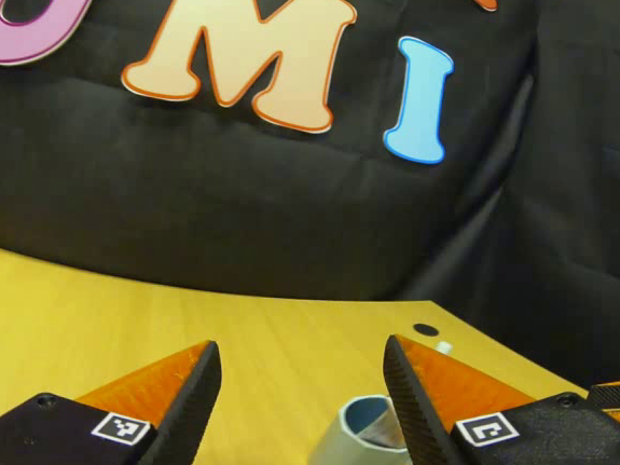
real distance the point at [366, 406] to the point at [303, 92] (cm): 51.8
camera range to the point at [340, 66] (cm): 54.4
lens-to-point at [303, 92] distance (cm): 53.4
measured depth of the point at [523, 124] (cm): 80.7
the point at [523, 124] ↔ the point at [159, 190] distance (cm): 94.1
